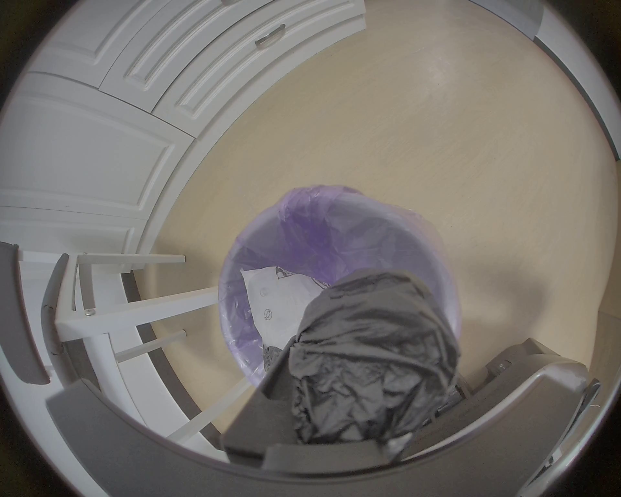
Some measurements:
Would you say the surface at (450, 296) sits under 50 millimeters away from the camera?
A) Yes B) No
B

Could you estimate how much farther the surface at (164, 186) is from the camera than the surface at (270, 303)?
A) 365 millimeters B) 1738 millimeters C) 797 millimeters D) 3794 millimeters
A

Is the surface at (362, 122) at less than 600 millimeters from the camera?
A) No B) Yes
B

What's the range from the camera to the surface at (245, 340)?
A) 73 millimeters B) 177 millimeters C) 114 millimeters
B

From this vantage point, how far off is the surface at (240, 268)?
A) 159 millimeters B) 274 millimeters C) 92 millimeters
A

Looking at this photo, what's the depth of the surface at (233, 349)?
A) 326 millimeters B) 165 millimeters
B

